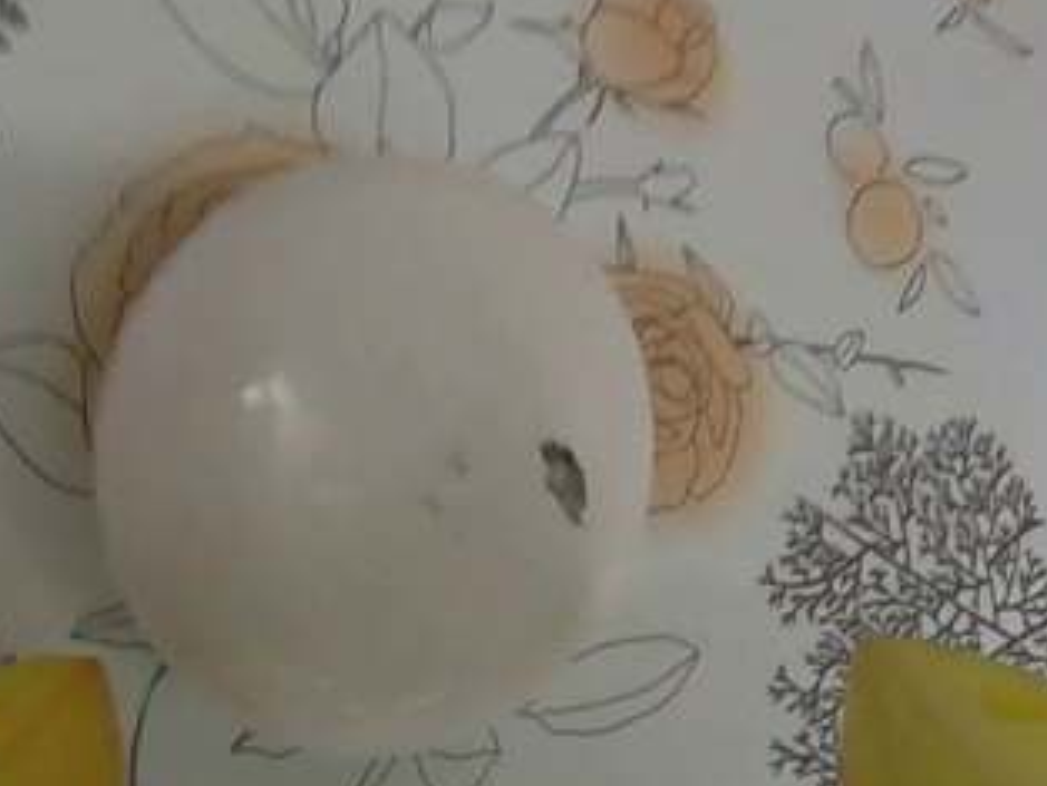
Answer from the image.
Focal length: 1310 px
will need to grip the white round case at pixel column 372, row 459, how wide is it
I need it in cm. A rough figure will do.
5cm
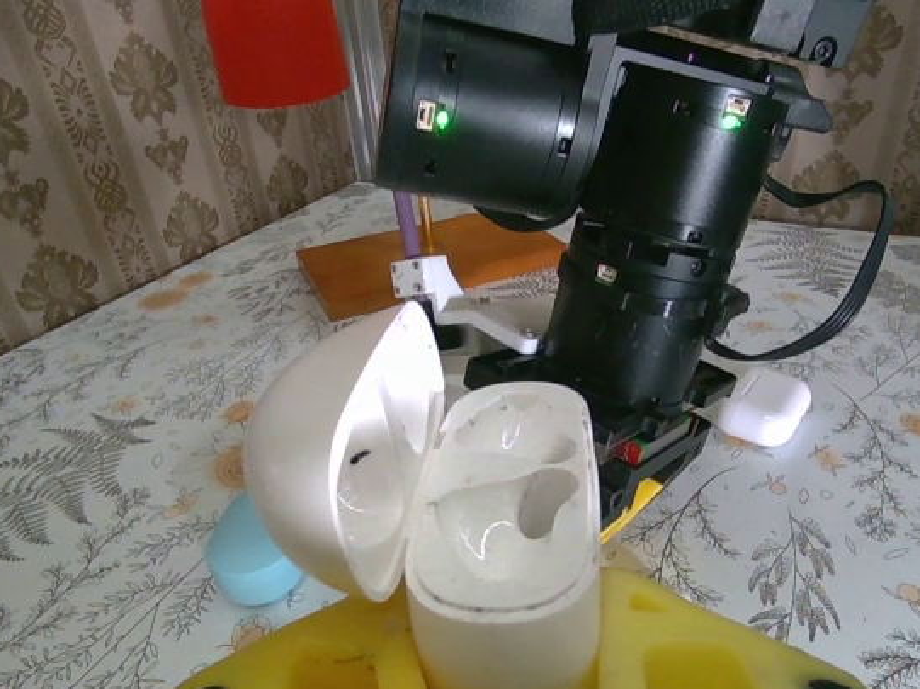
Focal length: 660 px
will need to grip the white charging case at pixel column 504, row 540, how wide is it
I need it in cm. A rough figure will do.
4cm
